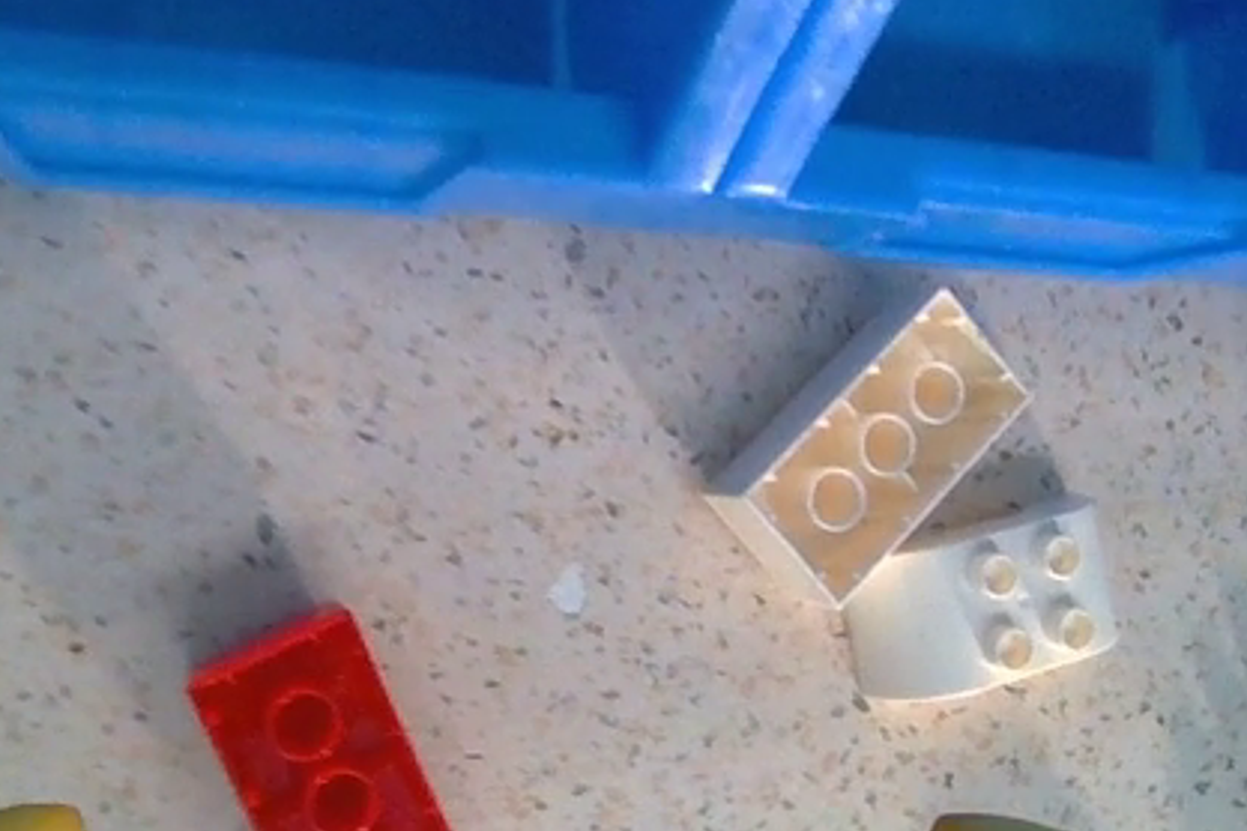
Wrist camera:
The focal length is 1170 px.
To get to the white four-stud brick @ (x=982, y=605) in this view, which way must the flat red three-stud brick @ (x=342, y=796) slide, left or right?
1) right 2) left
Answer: 1) right
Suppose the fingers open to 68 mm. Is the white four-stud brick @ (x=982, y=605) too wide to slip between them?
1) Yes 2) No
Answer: 2) No
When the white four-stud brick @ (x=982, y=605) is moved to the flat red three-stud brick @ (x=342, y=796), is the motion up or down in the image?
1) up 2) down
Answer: 2) down
